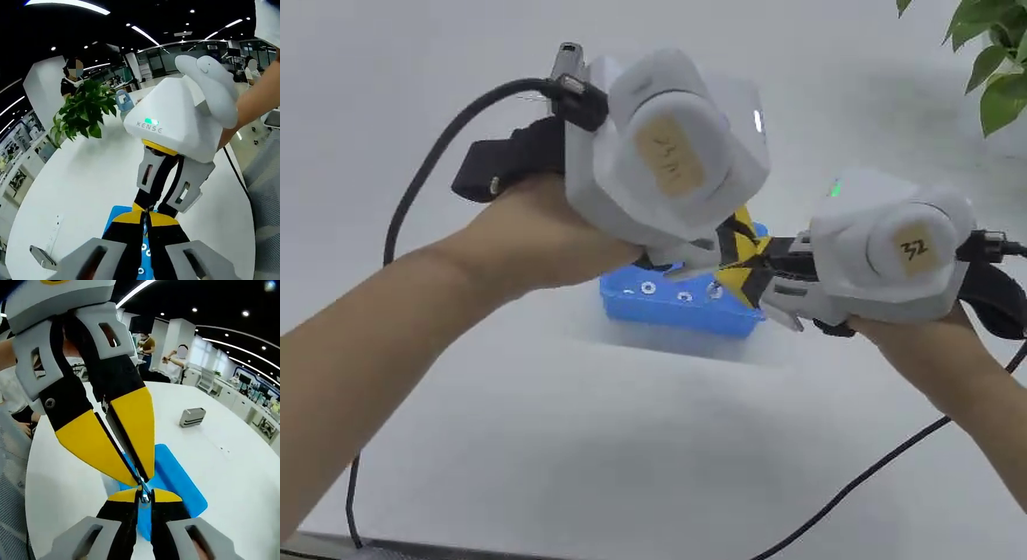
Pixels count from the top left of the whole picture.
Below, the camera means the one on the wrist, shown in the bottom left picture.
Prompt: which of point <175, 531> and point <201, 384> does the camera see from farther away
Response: point <201, 384>

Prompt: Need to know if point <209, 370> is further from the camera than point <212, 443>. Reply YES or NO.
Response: YES

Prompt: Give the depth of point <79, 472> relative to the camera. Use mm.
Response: 222

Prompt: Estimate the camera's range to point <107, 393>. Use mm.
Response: 59

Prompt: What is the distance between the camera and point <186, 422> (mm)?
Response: 422

